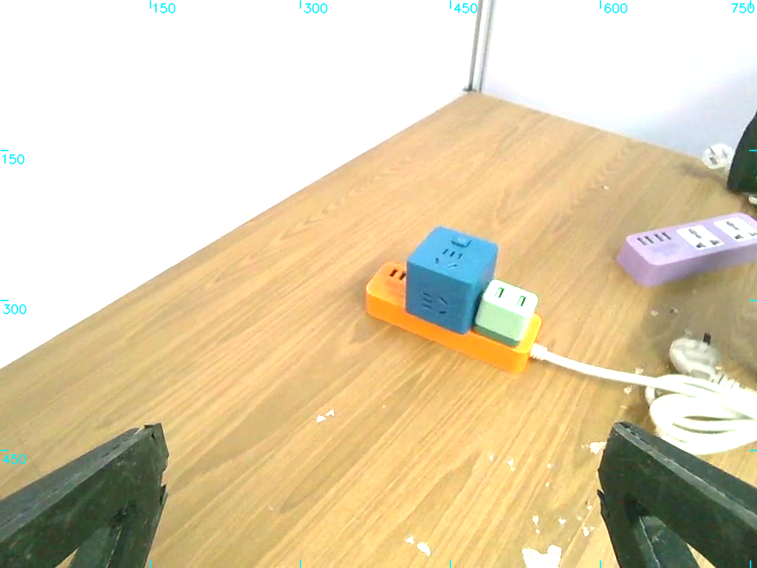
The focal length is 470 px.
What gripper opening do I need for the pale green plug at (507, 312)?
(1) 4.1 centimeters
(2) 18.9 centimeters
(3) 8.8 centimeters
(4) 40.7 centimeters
1
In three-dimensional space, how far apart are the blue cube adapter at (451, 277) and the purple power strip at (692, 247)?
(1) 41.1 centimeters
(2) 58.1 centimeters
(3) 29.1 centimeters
3
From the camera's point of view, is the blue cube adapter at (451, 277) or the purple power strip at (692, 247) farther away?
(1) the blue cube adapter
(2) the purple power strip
2
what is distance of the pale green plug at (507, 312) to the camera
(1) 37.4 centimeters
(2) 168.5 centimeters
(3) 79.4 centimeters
1
